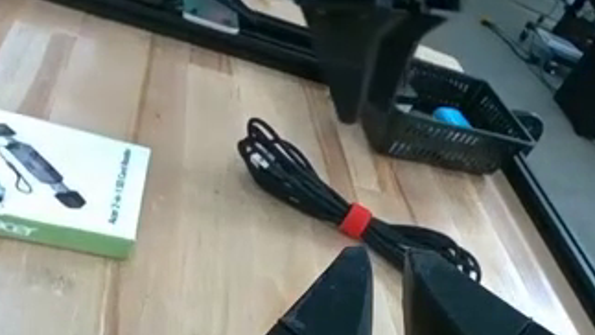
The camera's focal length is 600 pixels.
<question>what depth is point [490, 317] at
In cm, please.</question>
<answer>7.6 cm.</answer>
<question>How far into the scene is point [441, 57], counting from the camera? In cm, please.</question>
<answer>77.1 cm.</answer>
<question>Need depth of point [96, 324] from the camera. In cm, please.</question>
<answer>28.8 cm.</answer>
<question>Is point [76, 334] more distant from the camera than 10 cm? True or false?</question>
<answer>True.</answer>
